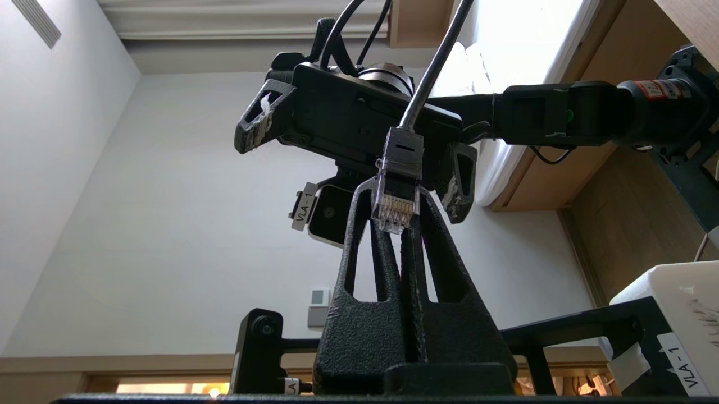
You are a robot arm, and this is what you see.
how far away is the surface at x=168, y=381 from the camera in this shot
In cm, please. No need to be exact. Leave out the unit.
151
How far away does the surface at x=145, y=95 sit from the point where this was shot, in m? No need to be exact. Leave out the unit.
2.42
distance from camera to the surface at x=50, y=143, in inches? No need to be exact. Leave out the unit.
71
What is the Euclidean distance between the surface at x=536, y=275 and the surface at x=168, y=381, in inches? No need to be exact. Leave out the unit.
65
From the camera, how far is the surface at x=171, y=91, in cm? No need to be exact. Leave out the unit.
244
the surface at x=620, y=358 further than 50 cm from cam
No.
